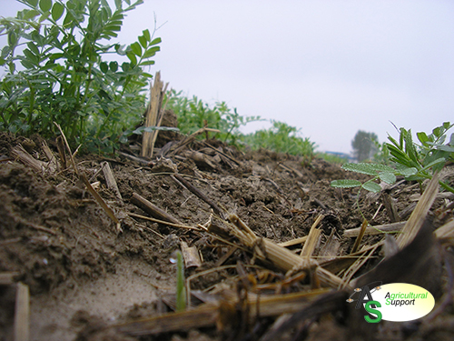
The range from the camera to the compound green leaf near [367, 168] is 10 inches.
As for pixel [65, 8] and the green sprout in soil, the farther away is pixel [65, 8].
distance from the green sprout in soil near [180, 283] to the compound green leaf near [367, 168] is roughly 6 inches
